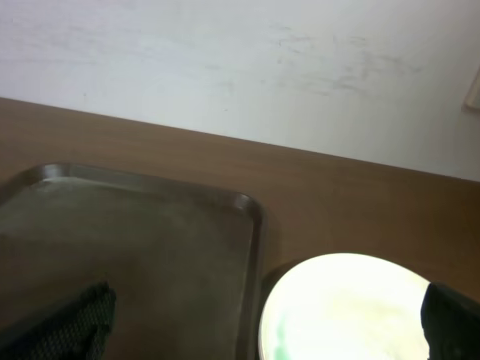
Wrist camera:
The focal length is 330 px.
- lateral correction for the wet tray at x=81, y=225: left
- gripper advance to level with the wet tray at x=81, y=225: 22.5 cm
